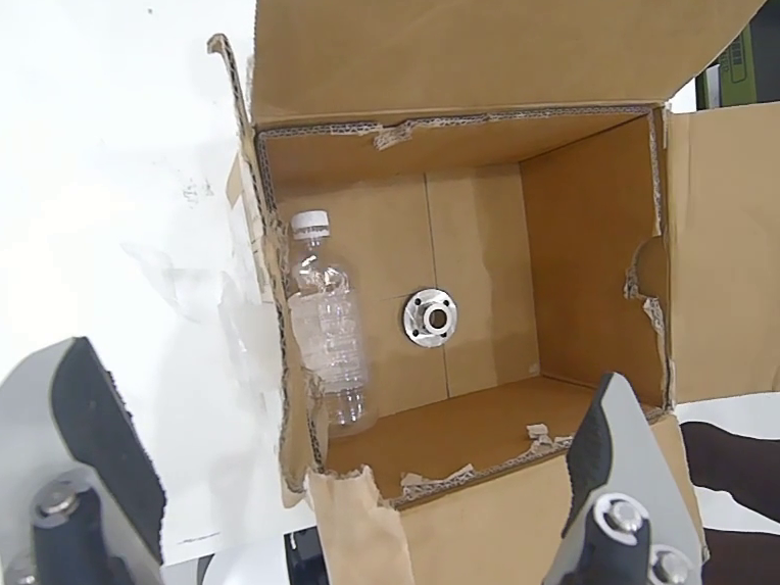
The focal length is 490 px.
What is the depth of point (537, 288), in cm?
50.9
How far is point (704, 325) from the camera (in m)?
0.38
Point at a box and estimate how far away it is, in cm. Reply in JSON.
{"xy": [469, 58], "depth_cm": 25.1}
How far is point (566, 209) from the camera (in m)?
0.46
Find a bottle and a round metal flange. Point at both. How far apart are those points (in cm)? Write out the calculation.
Bottle: at (324, 302), depth ≈ 39.7 cm
Round metal flange: at (428, 313), depth ≈ 46.6 cm
Gap in the image plane ≈ 9.5 cm
Depth gap = 46.6 − 39.7 = 6.9 cm
Distance = √(gap in the image plane² + depth gap²) = √(9.5² + 6.9²) = 11.7 cm
